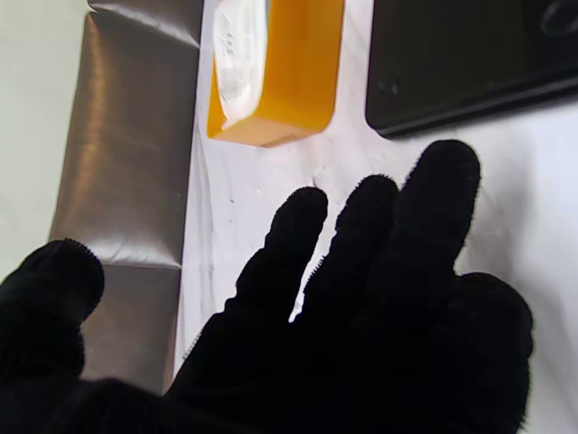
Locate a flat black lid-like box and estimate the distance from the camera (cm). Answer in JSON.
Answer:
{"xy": [489, 55], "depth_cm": 13.1}

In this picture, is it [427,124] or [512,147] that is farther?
[427,124]

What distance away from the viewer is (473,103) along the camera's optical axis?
13.7cm

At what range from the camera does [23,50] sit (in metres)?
0.431

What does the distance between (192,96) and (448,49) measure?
0.512 m

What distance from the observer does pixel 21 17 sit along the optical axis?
43.1 centimetres

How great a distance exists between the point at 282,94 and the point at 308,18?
2.11 inches

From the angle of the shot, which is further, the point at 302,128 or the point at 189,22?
the point at 189,22

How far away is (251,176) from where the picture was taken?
0.345 metres

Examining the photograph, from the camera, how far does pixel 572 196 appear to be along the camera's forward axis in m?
0.119

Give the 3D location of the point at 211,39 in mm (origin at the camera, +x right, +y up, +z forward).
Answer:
(-129, 291, 536)

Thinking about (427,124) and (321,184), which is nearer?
(427,124)

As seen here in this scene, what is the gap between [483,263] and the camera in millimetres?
142

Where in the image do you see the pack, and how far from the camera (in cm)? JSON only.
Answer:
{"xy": [237, 55], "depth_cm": 26.5}

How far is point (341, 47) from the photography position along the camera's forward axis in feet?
0.779

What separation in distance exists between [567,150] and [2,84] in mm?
588

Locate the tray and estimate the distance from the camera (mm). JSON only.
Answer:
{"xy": [298, 66], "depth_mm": 216}

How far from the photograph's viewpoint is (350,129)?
22.1 centimetres

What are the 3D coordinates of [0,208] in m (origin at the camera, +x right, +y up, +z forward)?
(-0.387, 0.012, 0.415)

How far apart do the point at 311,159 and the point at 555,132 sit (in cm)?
15.3
